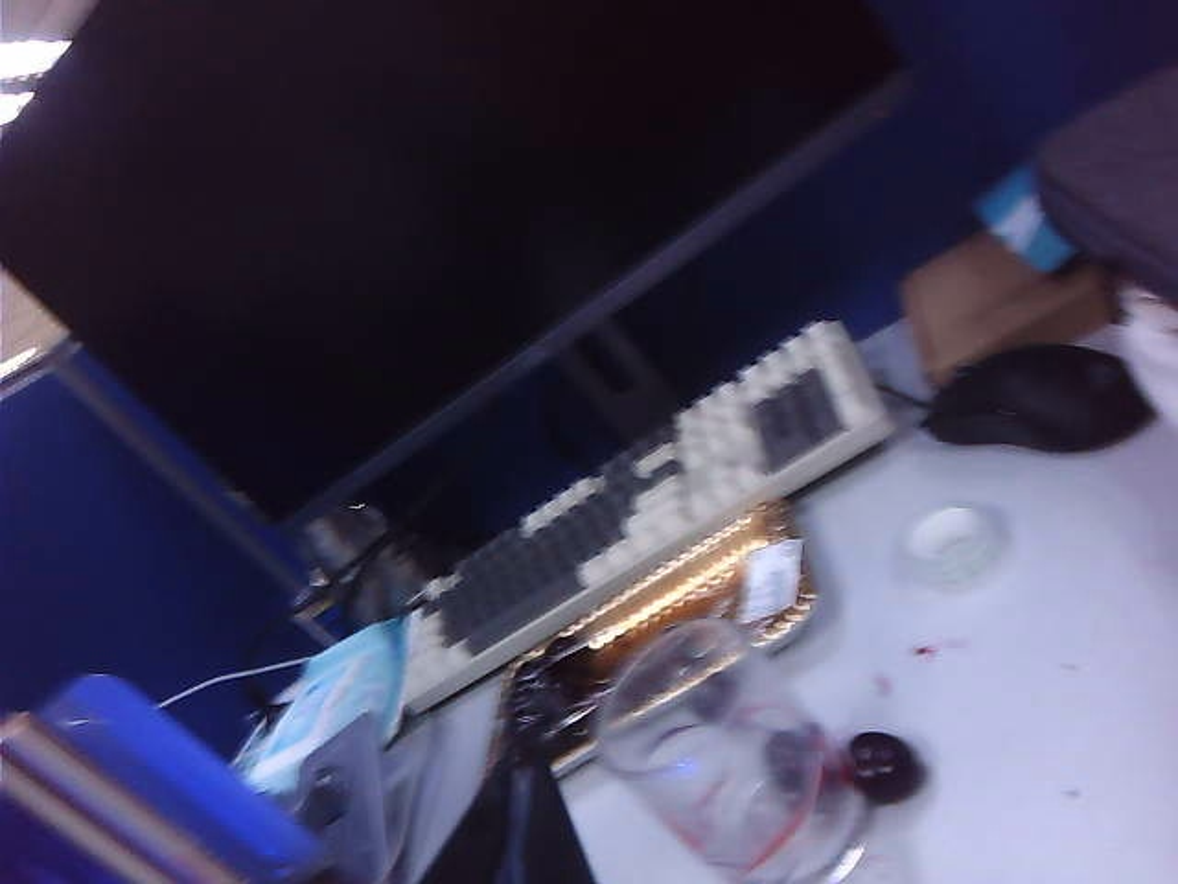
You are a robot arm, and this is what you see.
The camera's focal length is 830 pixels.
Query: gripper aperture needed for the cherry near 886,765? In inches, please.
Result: 1.1
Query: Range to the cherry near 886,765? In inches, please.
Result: 13.2
